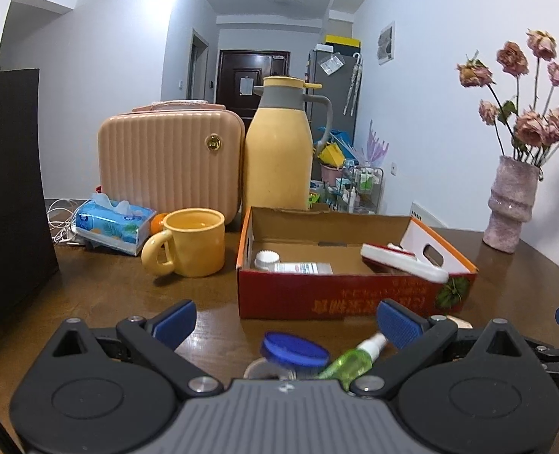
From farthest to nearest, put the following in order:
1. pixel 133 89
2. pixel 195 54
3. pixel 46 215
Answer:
pixel 195 54, pixel 133 89, pixel 46 215

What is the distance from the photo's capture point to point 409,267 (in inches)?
12.46

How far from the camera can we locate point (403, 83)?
65.57 inches

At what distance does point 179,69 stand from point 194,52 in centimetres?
95.4

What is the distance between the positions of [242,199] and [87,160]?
2.869 meters

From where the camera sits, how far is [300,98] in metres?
0.508

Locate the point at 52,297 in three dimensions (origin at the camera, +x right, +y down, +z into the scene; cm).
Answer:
(-32.8, 10.0, 30.3)

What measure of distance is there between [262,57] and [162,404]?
4.953 meters

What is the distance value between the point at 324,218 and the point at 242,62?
4.566 metres

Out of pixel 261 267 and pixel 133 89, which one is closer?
pixel 261 267

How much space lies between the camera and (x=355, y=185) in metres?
2.067

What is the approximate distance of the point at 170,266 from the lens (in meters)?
0.397

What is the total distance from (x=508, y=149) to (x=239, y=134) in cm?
95.1

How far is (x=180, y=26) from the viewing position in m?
2.363

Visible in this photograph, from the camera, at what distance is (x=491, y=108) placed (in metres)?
0.513

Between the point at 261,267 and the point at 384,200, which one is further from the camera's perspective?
the point at 384,200

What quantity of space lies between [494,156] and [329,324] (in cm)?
101.6

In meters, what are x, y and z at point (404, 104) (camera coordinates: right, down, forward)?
(0.847, -0.841, 1.684)

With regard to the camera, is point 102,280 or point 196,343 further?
point 102,280

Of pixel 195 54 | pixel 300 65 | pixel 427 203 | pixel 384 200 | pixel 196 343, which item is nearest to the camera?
pixel 196 343

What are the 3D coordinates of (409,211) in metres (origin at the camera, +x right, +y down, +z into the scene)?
(0.791, -0.099, 1.610)

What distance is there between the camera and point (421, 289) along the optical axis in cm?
32.2

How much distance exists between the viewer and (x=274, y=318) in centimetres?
32.8
